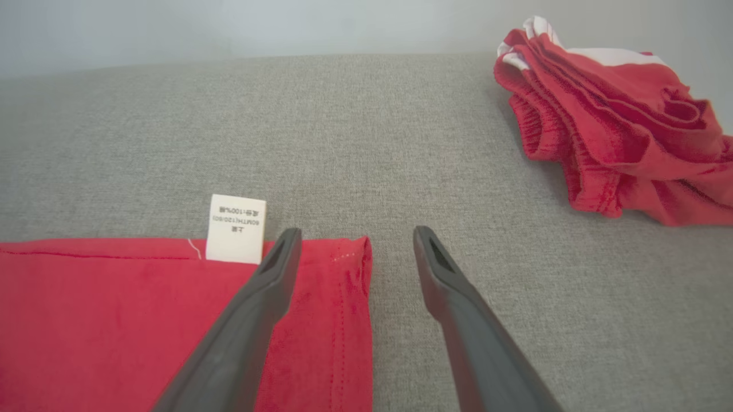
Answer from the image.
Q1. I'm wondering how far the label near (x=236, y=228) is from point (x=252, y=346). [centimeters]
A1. 8.3 cm or so.

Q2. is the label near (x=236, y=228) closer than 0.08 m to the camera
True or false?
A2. false

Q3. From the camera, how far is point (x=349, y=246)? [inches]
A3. About 5.8 in.

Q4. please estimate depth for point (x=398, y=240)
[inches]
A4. Point (x=398, y=240) sits about 6.1 in away.

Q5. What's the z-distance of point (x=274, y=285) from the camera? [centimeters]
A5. I'd estimate 8.3 cm.

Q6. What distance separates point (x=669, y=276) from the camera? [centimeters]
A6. Looks like 14.9 cm.

